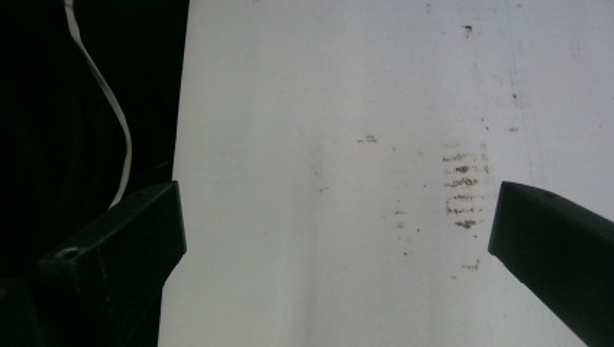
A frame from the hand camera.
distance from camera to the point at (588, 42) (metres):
0.290
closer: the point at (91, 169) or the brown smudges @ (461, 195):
brown smudges @ (461, 195)
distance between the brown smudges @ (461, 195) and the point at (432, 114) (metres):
0.073
